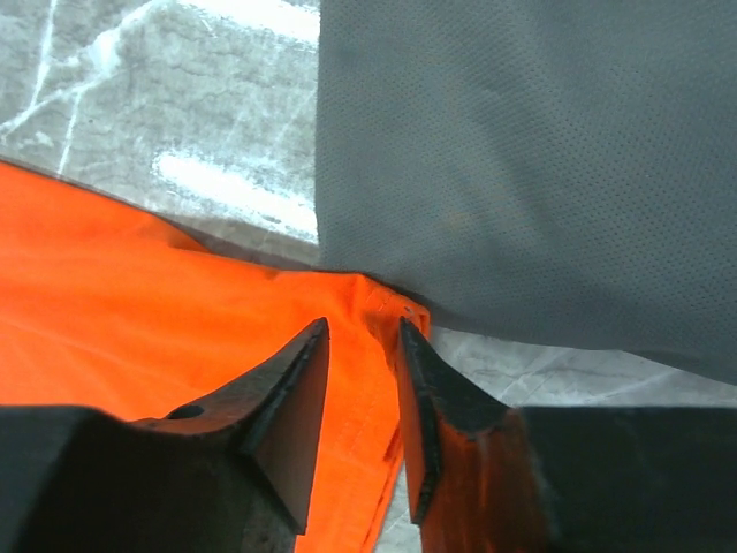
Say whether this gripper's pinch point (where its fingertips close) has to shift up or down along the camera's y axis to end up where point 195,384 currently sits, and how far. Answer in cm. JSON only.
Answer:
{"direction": "down", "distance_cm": 3.2}

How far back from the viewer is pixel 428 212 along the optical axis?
5.57 inches

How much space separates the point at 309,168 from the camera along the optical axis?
6.59 inches

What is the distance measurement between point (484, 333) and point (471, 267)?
28 mm

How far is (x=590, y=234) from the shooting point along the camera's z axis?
0.122 metres

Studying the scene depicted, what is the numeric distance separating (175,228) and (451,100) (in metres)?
0.129

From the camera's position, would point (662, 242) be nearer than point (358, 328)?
Yes

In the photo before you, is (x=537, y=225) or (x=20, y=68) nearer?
(x=537, y=225)

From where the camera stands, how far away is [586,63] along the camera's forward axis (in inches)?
4.37

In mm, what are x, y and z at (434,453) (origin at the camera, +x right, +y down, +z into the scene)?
(8, 26, 66)

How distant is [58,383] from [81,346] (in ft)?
0.129

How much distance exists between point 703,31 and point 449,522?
11.8 centimetres

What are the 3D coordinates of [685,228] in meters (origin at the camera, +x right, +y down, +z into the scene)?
(0.077, -0.011, 0.112)

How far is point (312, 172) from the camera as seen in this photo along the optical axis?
16.8cm

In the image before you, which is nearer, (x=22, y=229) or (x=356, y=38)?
(x=356, y=38)

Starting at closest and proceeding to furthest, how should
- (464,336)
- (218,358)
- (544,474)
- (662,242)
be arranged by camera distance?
(544,474)
(662,242)
(464,336)
(218,358)

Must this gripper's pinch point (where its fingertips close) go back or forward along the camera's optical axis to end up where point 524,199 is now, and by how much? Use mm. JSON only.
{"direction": "back", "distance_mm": 23}

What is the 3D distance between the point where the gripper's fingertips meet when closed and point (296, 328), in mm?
39

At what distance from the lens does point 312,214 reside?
0.569 ft

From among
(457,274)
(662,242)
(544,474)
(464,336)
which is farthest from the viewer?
(464,336)

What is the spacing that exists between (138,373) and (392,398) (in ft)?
0.417

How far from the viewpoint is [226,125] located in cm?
17.1

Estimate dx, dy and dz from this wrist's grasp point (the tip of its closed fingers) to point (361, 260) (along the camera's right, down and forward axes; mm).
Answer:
(0, -23, 8)

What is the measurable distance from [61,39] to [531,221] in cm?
19.4

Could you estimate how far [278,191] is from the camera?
17.4cm

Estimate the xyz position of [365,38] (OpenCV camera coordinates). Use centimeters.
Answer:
(-0.3, -6.9, 13.2)

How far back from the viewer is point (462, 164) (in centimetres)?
13.1
